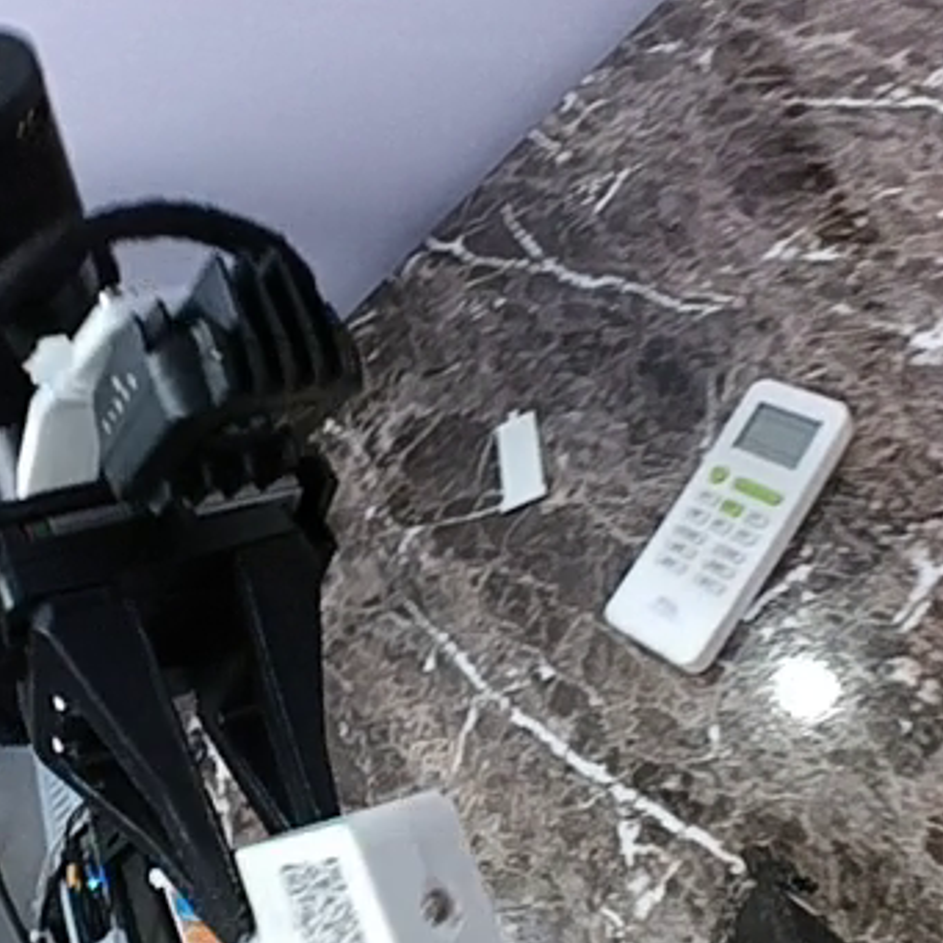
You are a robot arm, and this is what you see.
**Question:** If the robot exchanged the positions of the QR code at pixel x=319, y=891 and the remote, would the QR code appear on the right or left of the remote?
**Answer:** Right

**Question:** If something moved straight from the lens to each object at the same pace, which trip, to the QR code or the remote, would be slower?
**Answer:** The remote

**Question:** Which side of the image, right or left, is nearer to the remote?
**Answer:** Right

**Question:** Which has less clearance from the photo's bottom edge, the remote or the QR code?
**Answer:** The QR code

**Question:** The QR code gets reached by a sideways scan starting at the image centre if the scan goes which way, left or right?
**Answer:** Left

